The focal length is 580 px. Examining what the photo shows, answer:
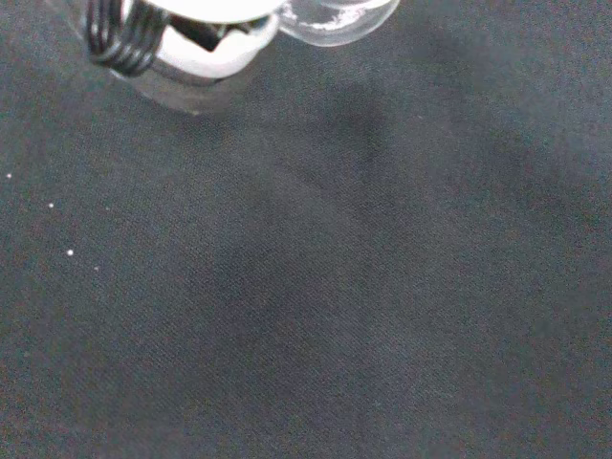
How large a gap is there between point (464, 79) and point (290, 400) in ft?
0.392

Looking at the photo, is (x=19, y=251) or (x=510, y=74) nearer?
(x=19, y=251)

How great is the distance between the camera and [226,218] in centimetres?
16.0

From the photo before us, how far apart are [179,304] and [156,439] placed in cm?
3.2

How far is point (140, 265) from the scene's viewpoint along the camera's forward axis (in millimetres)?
151

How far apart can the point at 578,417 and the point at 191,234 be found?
0.116 metres

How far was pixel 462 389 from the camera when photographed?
0.157 meters

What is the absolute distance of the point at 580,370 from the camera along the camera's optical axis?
16.7cm

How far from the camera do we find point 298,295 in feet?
0.514

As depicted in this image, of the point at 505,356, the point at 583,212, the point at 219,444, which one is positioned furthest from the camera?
the point at 583,212

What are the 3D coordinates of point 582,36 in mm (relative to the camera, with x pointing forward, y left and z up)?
(215, -100, 71)

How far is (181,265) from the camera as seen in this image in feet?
0.501

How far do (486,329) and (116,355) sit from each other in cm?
9.9

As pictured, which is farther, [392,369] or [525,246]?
[525,246]

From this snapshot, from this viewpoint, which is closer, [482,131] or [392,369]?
[392,369]

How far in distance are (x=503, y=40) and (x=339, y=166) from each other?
0.270 feet

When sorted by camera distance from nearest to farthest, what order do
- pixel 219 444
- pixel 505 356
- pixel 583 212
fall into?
1. pixel 219 444
2. pixel 505 356
3. pixel 583 212

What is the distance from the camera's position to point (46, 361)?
13.8 cm

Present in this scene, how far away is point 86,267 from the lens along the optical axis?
148 mm

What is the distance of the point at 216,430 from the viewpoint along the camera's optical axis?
14.0 centimetres

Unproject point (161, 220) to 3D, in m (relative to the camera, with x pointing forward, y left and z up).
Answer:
(0.156, 0.039, 0.003)

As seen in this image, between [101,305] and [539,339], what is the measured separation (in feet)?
0.392

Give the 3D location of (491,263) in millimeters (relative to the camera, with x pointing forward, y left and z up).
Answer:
(173, -54, -10)
